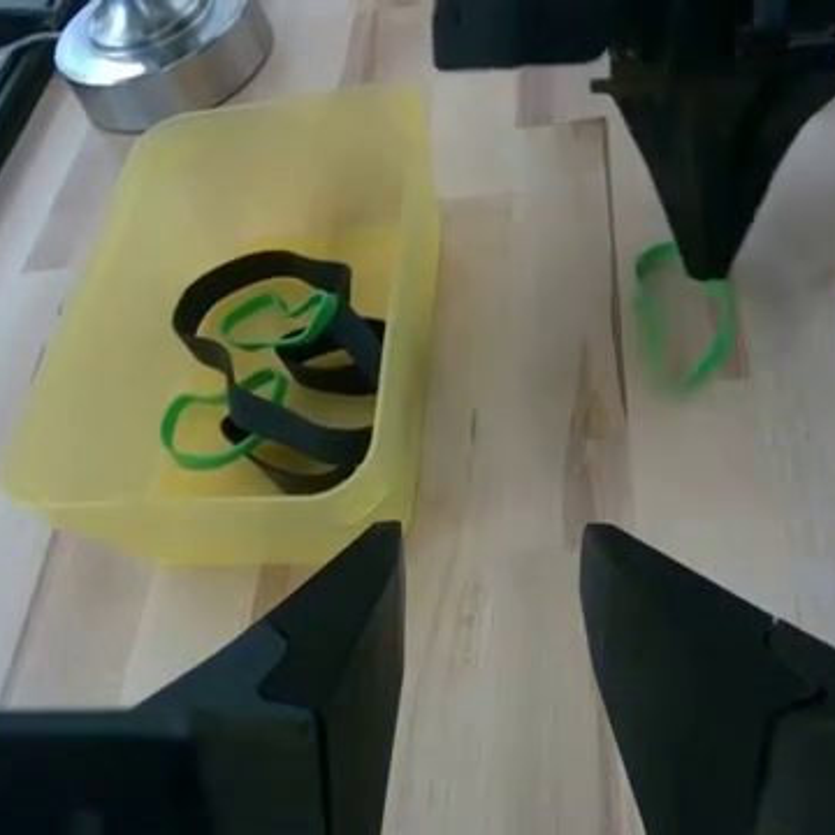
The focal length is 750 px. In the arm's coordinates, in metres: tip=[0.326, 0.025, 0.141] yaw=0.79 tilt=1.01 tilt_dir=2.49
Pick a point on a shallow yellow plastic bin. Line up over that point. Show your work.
Shallow yellow plastic bin: pixel (372, 277)
Going straight down, the gripper lands at: (562, 770)
Offset right in the picture ≈ -0.061 m
Offset up in the picture ≈ 0.203 m
Picture right, in the arm's axes = (cos(yaw), sin(yaw)) = (cos(0.79), sin(0.79)) = (0.704, 0.710)
Picture up, in the arm's axes = (-sin(yaw), cos(yaw)) = (-0.710, 0.704)
Move = offset right · picture right + offset up · picture up = -0.061 · (0.704, 0.710) + 0.203 · (-0.710, 0.704) = (-0.187, 0.100) m
Target = tip + move = (0.326, 0.025) + (-0.187, 0.100) = (0.139, 0.125) m
Length of the move = √((-0.187)² + 0.100²) = 0.212 m
Lined up before moving (within 0.02 m)? 0.212 ≥ 0.02, so no
